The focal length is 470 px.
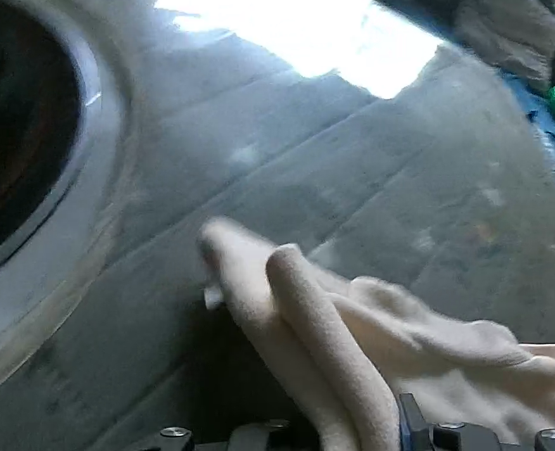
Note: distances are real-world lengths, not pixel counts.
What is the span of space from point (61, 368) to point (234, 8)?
0.306 m

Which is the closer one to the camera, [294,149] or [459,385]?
[459,385]

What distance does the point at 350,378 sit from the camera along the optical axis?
0.380 ft

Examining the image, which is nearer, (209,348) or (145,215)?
(209,348)

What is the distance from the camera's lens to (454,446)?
9.1cm

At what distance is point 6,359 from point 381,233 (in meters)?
0.214

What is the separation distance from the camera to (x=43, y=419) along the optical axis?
0.141 metres

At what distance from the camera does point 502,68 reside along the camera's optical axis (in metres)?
1.778

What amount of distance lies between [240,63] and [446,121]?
21.5 cm

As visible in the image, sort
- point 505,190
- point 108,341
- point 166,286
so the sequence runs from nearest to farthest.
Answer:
point 108,341
point 166,286
point 505,190

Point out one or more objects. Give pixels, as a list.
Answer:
- garment [362,339]

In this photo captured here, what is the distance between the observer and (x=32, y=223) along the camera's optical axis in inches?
7.26

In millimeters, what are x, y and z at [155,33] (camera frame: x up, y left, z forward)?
(130, 86, 293)

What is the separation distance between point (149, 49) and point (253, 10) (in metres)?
0.126

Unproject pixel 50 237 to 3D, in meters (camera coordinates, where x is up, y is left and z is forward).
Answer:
(-0.002, 0.098, 0.185)

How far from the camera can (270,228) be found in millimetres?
239

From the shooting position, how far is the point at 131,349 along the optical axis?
172 millimetres

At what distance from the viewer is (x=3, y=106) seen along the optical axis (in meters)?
0.210
